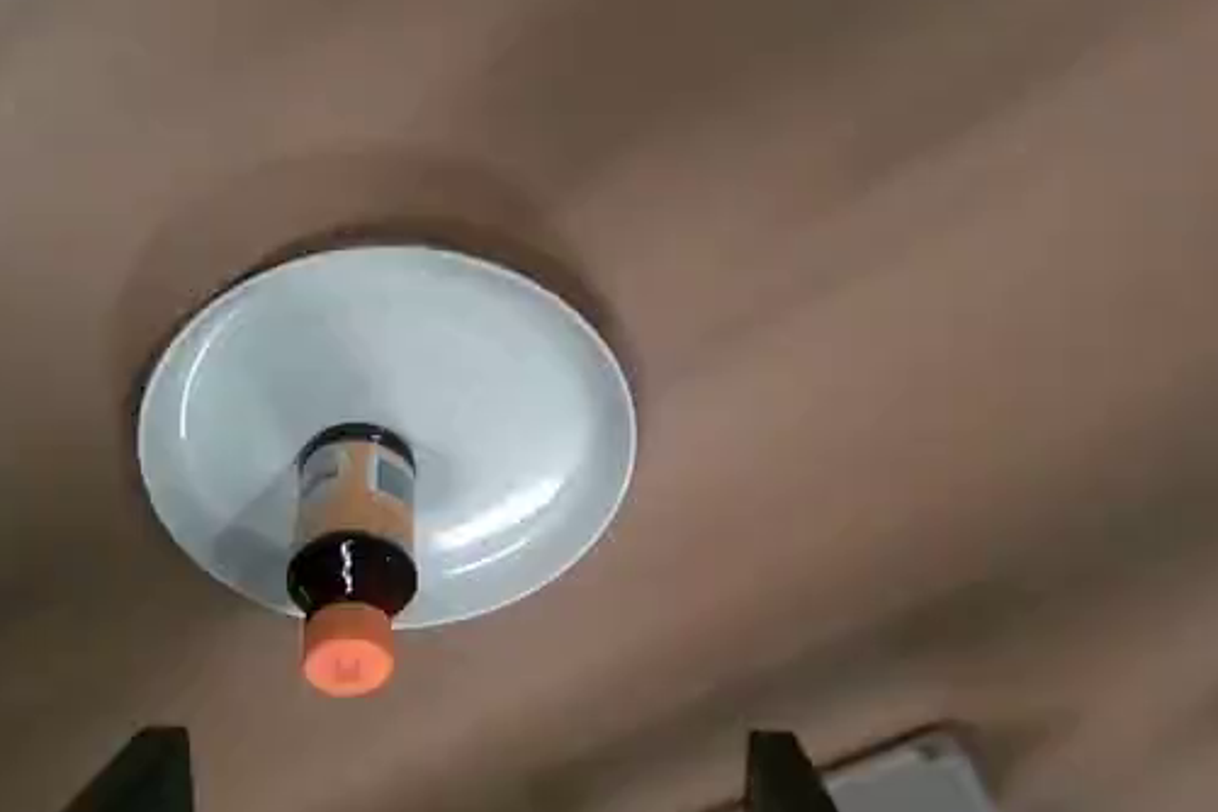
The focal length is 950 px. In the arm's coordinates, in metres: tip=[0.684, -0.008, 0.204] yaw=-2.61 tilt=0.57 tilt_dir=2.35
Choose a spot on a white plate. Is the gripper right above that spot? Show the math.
White plate: pixel (436, 346)
Going straight down, the gripper lands at: (413, 213)
Offset right in the image ≈ 0.004 m
Offset up in the image ≈ -0.050 m
Image right, in the arm's axes = (cos(yaw), sin(yaw)) = (cos(-2.61), sin(-2.61)) = (-0.862, -0.507)
Image up, in the arm's axes = (-sin(yaw), cos(yaw)) = (0.507, -0.862)
Move = offset right × image right + offset up × image up = 0.004 × (-0.862, -0.507) + (-0.050) × (0.507, -0.862) = (-0.029, 0.041) m
Goal = tip + move = (0.684, -0.008) + (-0.029, 0.041) = (0.655, 0.033) m
Distance to move = √((-0.029)² + 0.041²) = 0.050 m
Lined up (within 0.02 m)? 0.050 ≥ 0.02, so no
